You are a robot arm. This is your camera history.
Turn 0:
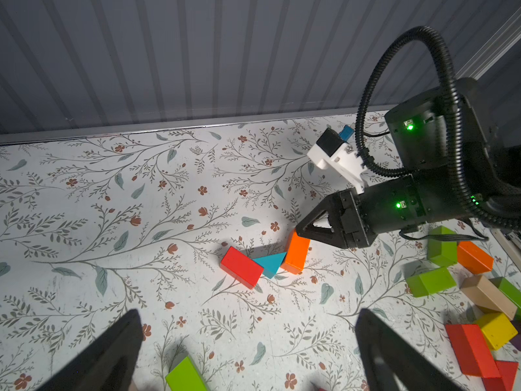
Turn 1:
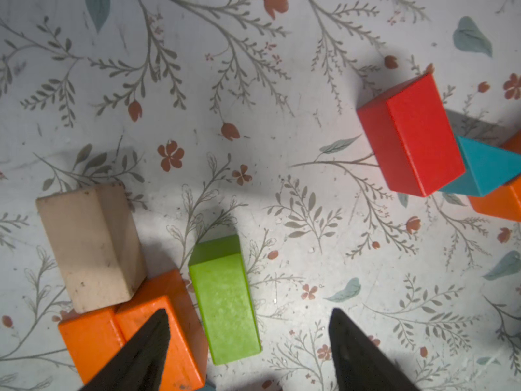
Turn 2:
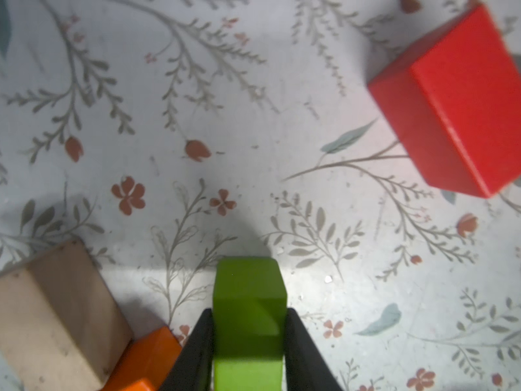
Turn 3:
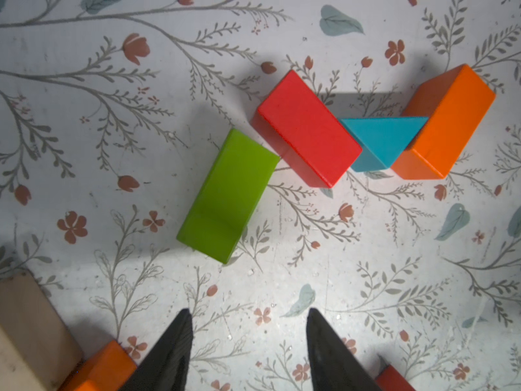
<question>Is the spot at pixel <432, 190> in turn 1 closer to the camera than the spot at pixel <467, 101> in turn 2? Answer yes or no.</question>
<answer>no</answer>
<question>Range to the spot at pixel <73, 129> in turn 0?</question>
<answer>393 millimetres</answer>
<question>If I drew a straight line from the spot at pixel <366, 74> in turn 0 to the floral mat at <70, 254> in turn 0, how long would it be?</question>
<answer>690 millimetres</answer>
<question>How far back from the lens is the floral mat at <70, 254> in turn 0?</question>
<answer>296 millimetres</answer>
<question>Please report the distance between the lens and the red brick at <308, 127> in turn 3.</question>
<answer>119 millimetres</answer>
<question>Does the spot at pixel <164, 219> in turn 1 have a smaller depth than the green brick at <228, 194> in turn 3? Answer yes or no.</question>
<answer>no</answer>
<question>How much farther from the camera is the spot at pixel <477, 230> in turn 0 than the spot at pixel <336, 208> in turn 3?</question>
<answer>317 millimetres</answer>
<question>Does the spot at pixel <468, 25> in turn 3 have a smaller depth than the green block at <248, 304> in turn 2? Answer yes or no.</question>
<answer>no</answer>
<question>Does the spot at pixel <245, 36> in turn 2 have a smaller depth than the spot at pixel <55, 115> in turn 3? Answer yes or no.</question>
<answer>yes</answer>
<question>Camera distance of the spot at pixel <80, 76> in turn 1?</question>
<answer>118 millimetres</answer>
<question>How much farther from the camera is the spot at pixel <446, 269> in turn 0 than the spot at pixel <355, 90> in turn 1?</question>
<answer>235 millimetres</answer>
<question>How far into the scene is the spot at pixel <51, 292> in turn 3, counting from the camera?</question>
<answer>122 millimetres</answer>
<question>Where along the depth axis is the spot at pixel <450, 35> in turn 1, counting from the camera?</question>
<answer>148 millimetres</answer>
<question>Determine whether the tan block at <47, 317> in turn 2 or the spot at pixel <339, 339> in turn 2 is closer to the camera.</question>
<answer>the tan block at <47, 317> in turn 2</answer>
